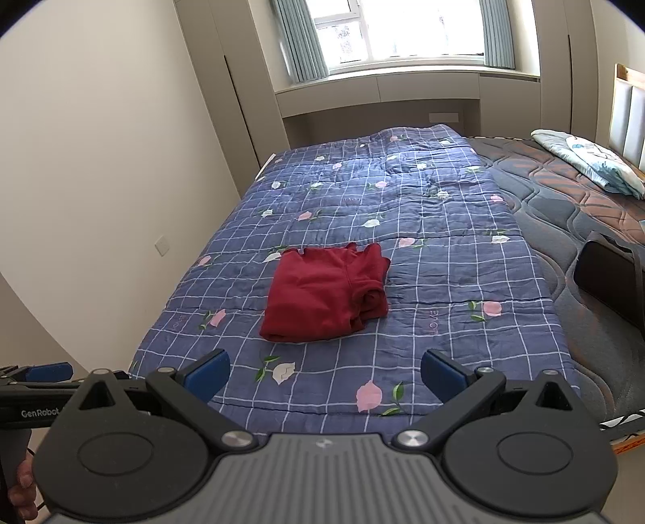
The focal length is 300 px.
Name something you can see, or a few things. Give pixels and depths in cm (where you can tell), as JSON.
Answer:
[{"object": "dark quilted mattress", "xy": [573, 210], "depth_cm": 72.6}, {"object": "folded light blanket", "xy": [589, 161]}]

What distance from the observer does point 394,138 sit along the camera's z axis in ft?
4.225

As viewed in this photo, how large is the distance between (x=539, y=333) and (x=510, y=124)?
1802mm

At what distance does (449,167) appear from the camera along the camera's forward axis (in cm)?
97.5

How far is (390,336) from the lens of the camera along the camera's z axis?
0.529 m

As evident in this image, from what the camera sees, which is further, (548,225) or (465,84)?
(465,84)

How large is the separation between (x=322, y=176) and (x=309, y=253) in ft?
1.870

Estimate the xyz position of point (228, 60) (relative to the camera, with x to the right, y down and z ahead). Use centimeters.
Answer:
(-67.8, -152.4, 157.7)

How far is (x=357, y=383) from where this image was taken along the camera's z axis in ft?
1.544

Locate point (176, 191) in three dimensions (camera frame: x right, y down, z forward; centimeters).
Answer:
(-93.7, -55.9, 165.4)

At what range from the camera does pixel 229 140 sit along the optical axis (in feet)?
6.677

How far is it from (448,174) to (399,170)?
19.5cm

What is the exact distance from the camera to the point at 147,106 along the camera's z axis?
51.69 inches

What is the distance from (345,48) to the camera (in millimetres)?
2001

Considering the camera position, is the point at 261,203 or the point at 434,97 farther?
the point at 434,97

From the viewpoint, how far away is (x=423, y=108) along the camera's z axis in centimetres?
200.5

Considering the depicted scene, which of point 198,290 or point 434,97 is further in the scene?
point 434,97

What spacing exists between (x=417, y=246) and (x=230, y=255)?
535mm
